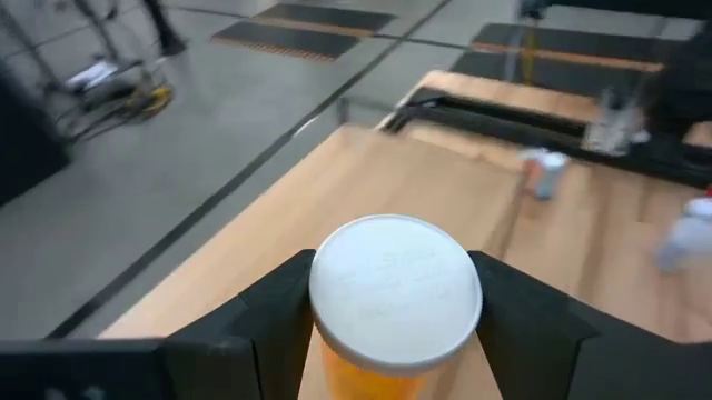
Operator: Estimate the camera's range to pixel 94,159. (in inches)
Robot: 84.6 inches
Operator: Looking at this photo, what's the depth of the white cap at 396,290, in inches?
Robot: 3.6 inches
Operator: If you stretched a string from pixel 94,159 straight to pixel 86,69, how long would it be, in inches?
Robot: 41.5 inches
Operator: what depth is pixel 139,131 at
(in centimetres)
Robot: 230.9 centimetres
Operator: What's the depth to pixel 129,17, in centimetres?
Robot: 351.3 centimetres
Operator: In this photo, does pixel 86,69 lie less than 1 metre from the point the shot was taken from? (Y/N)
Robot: N
